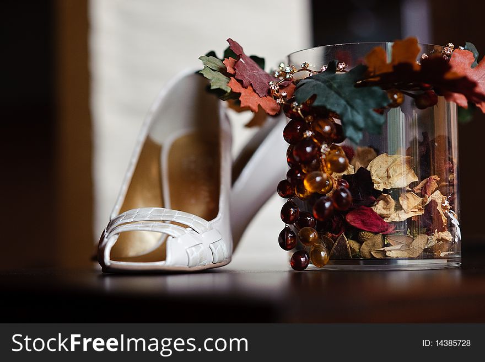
How far from the camera would you say the decorative grape cluster at (x=312, y=180) is? Give it in inches.
Answer: 16.1 inches
gripper aperture needed for the decorative grape cluster at (x=312, y=180)? Give it in inches.
Answer: 1.5 inches
teleop here, will the white high heel shoe at (x=175, y=187) fit between the pads at 2 inches open?
Answer: No
Would you say the clear glass cylinder vase at (x=398, y=180) is wider than 7.3 inches?
Answer: No
Which one's nearer, the clear glass cylinder vase at (x=398, y=180) or the white high heel shoe at (x=175, y=187)?
Answer: The clear glass cylinder vase
Quick question, how long is the decorative grape cluster at (x=312, y=180)? Give it in inches.
Answer: 4.7 inches
Report the depth value at the green artificial leaf at (x=345, y=99). Give it in inches.
Answer: 16.0 inches
